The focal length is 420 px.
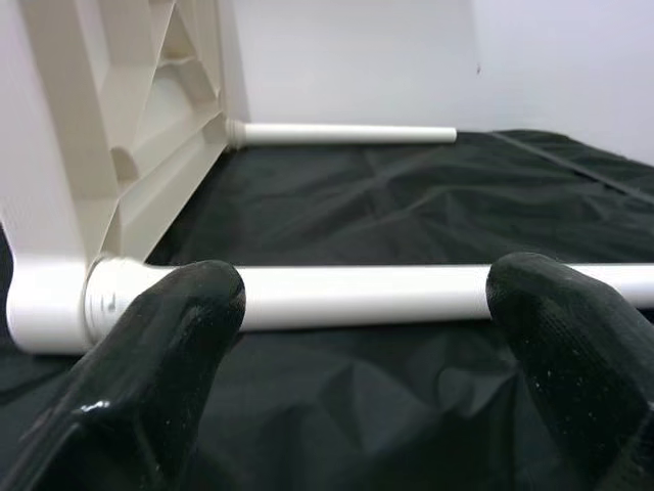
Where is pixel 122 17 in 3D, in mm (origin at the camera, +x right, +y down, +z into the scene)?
(-164, -177, 323)

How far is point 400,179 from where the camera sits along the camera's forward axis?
1.818 ft

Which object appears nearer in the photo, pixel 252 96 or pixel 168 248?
pixel 168 248

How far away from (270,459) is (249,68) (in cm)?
69.7

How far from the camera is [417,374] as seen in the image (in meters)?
0.229

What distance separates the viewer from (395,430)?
0.214 metres

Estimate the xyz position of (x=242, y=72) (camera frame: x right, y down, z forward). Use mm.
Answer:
(-160, -309, 747)

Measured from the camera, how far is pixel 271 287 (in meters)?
0.254

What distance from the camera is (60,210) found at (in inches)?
8.70

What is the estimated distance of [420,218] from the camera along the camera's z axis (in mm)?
429

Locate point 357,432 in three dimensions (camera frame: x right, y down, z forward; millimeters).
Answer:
(14, 97, 212)

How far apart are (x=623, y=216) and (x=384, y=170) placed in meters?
0.294

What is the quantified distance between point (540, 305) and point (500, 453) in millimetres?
183

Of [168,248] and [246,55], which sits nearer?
[168,248]

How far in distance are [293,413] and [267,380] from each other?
2.3cm

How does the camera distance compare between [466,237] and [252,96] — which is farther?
[252,96]

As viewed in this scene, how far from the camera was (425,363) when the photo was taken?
0.770 ft

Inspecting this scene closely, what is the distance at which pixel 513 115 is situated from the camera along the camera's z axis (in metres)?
0.831

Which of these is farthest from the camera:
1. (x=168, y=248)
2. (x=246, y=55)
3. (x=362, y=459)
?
(x=246, y=55)

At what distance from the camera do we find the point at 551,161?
2.134ft

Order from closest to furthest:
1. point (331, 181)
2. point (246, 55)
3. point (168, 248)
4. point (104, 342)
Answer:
point (104, 342)
point (168, 248)
point (331, 181)
point (246, 55)

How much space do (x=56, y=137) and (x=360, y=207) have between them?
12.11 inches

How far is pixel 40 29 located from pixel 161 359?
213mm
